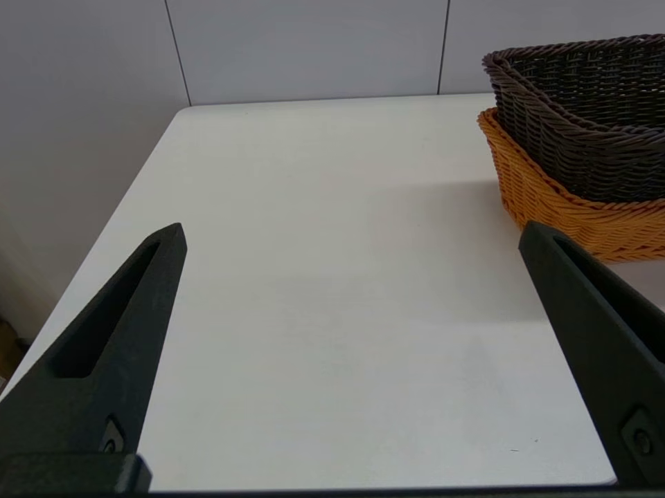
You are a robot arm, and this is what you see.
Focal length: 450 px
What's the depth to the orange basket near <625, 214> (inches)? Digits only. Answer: 12.9
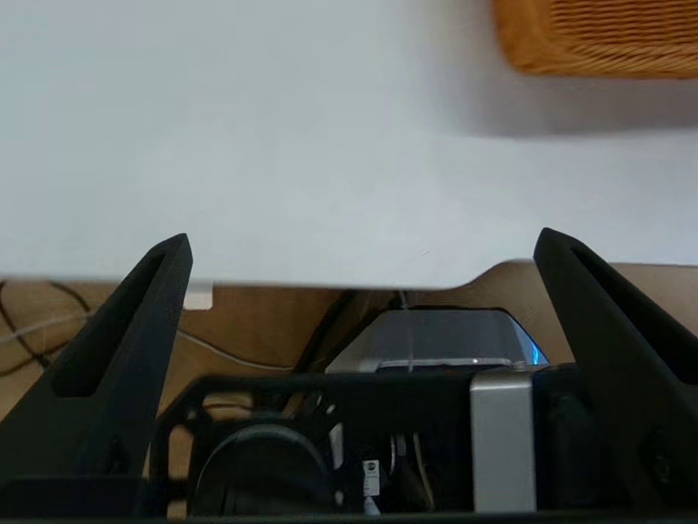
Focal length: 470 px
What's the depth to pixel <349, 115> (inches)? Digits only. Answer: 14.5
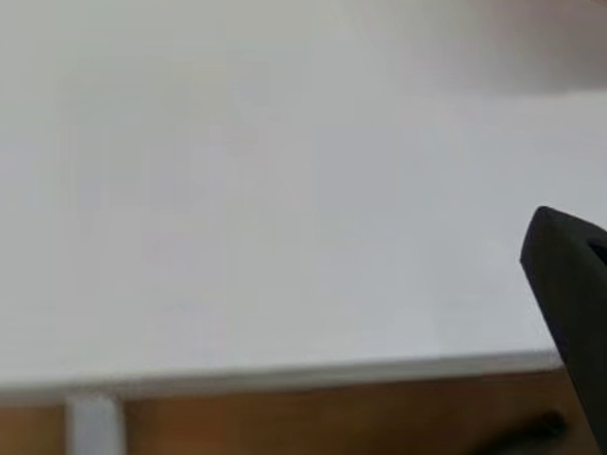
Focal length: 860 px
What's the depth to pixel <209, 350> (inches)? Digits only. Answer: 12.9
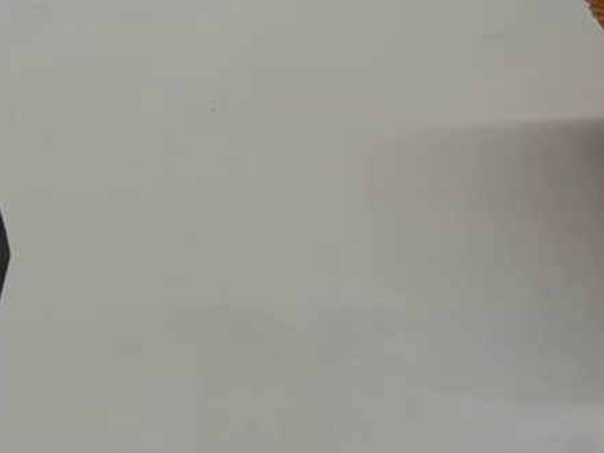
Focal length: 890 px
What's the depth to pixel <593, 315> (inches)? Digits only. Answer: 15.6
